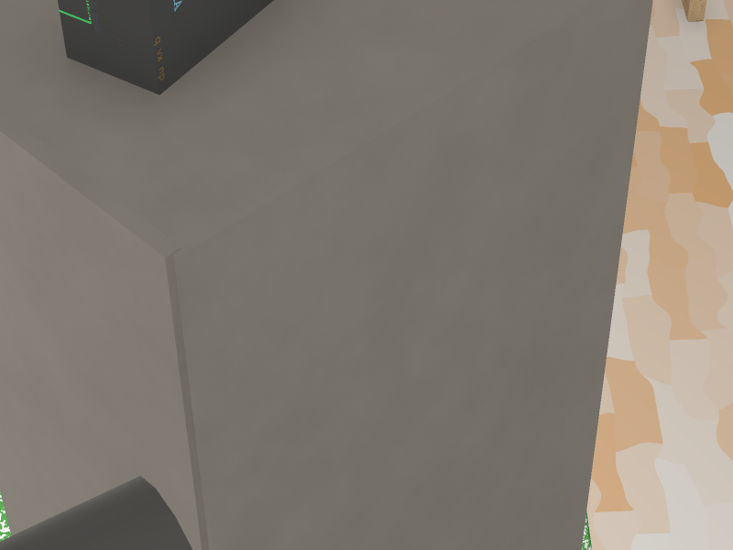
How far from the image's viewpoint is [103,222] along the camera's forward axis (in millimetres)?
739

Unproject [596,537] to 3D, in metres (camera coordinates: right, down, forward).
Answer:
(0.320, 0.364, 2.294)

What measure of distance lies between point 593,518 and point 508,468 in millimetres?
1301

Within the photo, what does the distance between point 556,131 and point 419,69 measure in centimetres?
11.2

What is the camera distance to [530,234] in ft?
3.024

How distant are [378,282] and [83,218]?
6.33 inches

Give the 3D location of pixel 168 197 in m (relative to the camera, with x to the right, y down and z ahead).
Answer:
(-0.089, -0.035, 0.739)

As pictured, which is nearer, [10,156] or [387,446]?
[10,156]

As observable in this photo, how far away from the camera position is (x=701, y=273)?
2.681 meters

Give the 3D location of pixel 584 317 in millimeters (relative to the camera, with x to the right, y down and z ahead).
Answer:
(135, 26, 1024)

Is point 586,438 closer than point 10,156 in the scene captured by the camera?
No

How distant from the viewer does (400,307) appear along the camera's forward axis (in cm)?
86.2

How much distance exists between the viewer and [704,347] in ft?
8.396

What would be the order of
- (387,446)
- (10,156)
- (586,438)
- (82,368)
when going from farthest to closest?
(586,438) > (387,446) > (82,368) > (10,156)

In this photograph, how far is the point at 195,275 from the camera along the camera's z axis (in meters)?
0.725

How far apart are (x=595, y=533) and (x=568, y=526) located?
1.150 meters

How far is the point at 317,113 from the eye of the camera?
0.783 m

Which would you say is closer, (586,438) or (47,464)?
(47,464)

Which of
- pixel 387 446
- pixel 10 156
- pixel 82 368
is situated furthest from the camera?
pixel 387 446

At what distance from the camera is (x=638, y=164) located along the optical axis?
288.4 cm

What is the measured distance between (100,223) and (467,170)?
7.88 inches

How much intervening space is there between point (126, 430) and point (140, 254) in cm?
14.9

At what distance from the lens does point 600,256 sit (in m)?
0.998
